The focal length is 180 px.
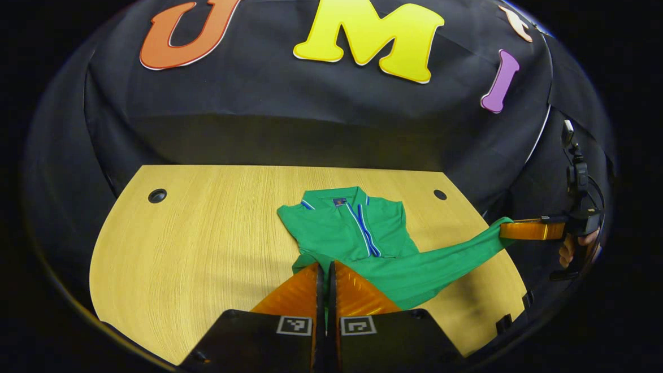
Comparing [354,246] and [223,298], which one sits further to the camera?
[354,246]

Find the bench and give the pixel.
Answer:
(198,238)

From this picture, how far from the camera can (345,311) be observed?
0.067 meters

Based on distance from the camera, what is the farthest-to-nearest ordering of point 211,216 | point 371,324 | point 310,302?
1. point 211,216
2. point 310,302
3. point 371,324

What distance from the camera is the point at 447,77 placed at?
0.271 metres

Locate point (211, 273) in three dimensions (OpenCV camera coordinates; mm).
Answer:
(-174, 142, 191)

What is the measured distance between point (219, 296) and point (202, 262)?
0.209 ft

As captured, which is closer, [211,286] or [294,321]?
[294,321]

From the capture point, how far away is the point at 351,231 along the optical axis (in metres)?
0.290

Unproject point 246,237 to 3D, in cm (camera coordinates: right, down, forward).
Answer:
(-13.1, 8.8, 24.9)

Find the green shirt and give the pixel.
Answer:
(351, 226)

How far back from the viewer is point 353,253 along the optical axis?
26.2 centimetres

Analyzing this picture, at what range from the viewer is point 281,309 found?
0.220 feet

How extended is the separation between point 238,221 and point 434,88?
483 millimetres

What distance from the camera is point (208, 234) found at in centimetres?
23.2

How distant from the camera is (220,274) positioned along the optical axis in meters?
0.195

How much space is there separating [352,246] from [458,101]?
43.6 centimetres

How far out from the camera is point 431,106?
31.8cm
